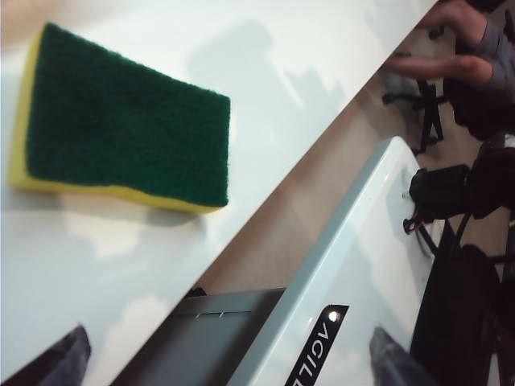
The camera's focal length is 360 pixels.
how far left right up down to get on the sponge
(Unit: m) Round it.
left 0.06; up 0.03
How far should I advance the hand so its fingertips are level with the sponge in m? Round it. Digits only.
0.10
